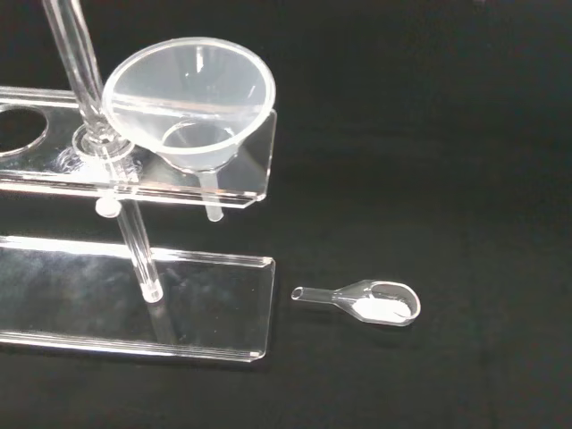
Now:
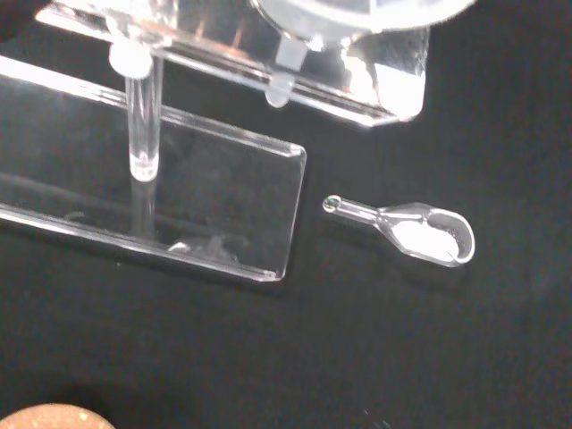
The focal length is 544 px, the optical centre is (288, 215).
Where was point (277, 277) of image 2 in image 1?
[260, 356]
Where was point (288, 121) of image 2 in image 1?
[259, 241]
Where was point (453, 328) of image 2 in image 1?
[416, 375]
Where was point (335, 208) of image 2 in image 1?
[299, 296]
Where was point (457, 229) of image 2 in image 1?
[399, 294]
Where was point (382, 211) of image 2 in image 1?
[338, 291]
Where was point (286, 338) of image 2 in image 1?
[273, 403]
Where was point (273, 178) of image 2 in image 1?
[251, 283]
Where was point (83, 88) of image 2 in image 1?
[108, 249]
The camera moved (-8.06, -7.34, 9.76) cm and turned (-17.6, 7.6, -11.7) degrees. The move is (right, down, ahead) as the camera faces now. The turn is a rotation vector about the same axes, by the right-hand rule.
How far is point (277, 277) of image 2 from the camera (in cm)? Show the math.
In image 1: (260, 356)
Lens distortion: small
Corrected for the turn = (260, 356) rotated by (17.6, -7.6, 11.7) degrees = (178, 172)
Disparity in y = 172 - 277 = -105 px
Pixels from centre = 172 - 215 = -43 px
Depth = (focal length * move down - pixels from centre * move ahead) / disparity = (544 * (-7.34) - (-43) * 9.76) / (-105) = (-3992.96 - (-419.68)) / (-105) = -3573.28 / (-105) = 34.0 cm
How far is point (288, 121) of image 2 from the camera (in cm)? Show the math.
In image 1: (259, 241)
Lens distortion: small
Corrected for the turn = (259, 241) rotated by (17.6, -7.6, 11.7) degrees = (196, 56)
Disparity in x = 196 - 288 = -92 px
Pixels from centre = 196 - 288 = -92 px
Depth = (focal length * move right - pixels from centre * move ahead) / disparity = (544 * (-8.06) - (-92) * 9.76) / (-92) = (-4384.64 - (-897.92)) / (-92) = -3486.72 / (-92) = 37.9 cm
